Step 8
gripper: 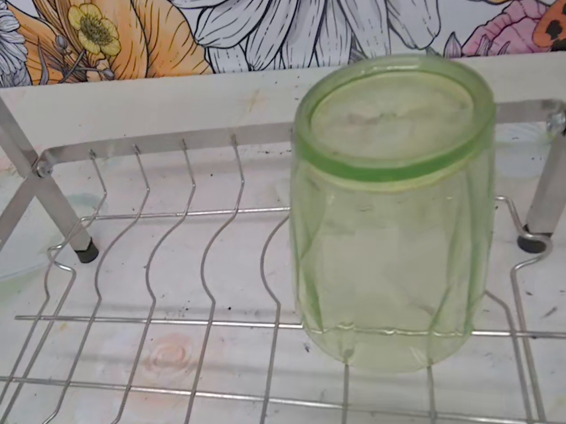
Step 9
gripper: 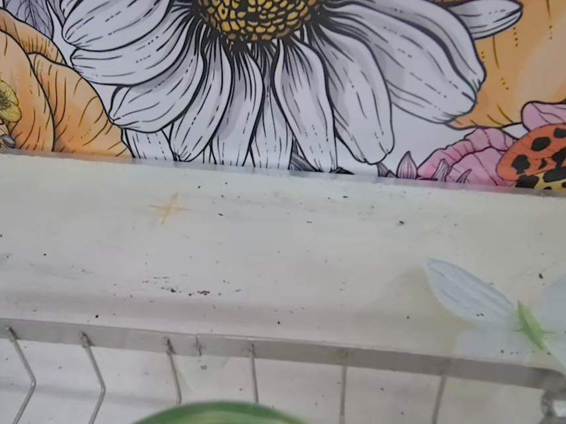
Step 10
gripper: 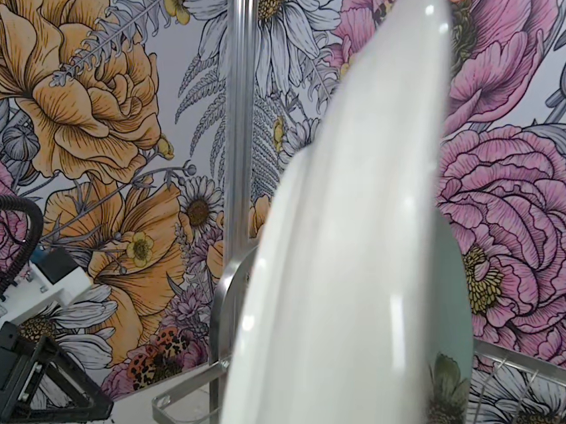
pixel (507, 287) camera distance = 620 millimetres
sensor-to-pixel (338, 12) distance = 785 millimetres
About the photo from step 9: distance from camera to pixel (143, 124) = 410 millimetres
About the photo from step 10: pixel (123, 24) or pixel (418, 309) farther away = pixel (123, 24)
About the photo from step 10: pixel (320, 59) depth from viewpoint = 815 millimetres
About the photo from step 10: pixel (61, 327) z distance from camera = 748 millimetres
